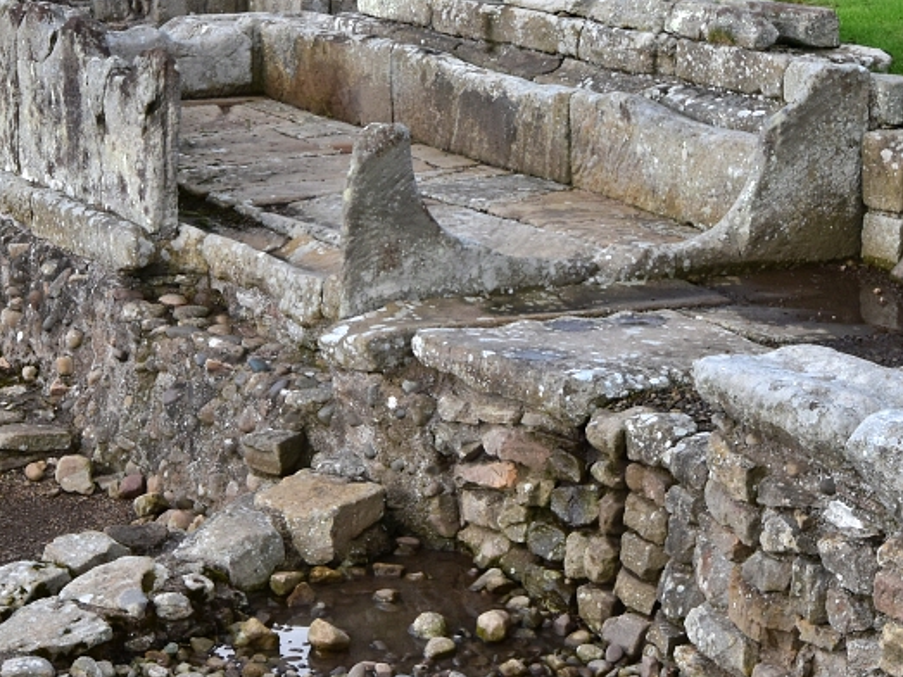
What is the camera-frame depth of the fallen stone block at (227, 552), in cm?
614.5
